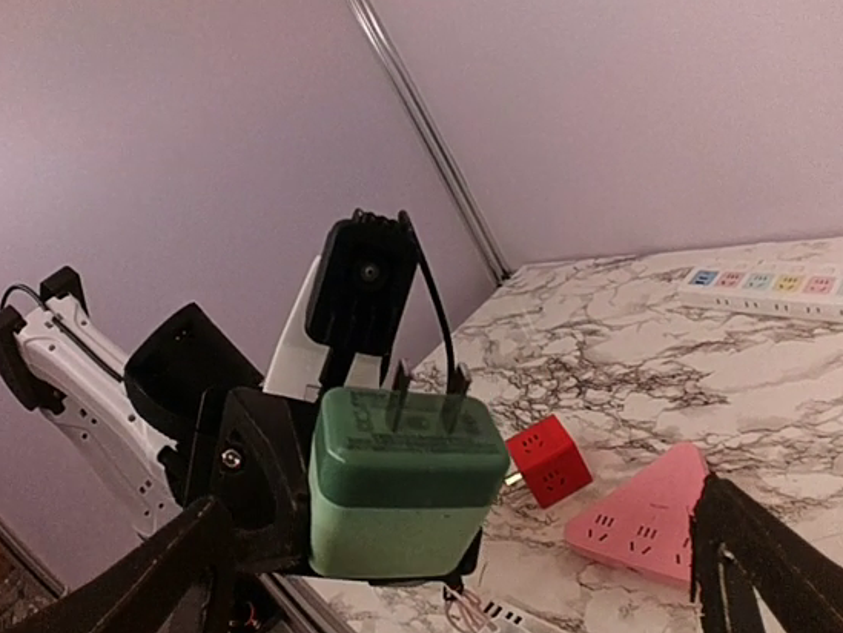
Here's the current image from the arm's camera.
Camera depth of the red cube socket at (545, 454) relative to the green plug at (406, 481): farther.
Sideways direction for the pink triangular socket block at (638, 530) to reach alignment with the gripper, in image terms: left.
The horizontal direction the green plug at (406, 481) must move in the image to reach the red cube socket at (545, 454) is right.
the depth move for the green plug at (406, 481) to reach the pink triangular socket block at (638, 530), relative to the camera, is farther
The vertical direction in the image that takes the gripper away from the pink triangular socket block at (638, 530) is up.
